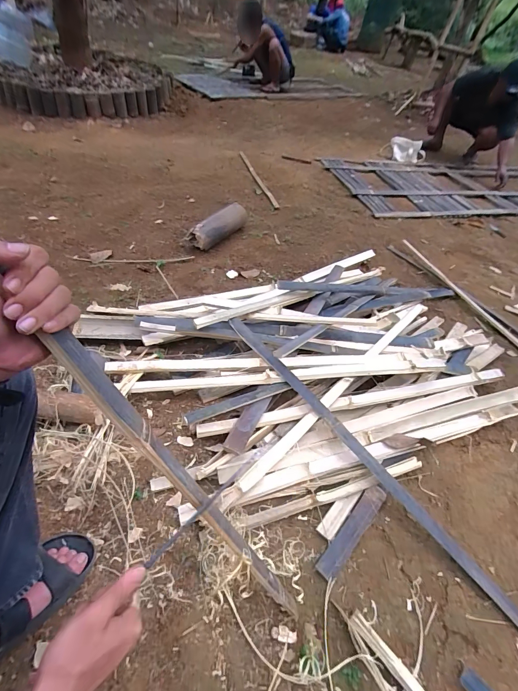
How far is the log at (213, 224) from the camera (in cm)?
141.4
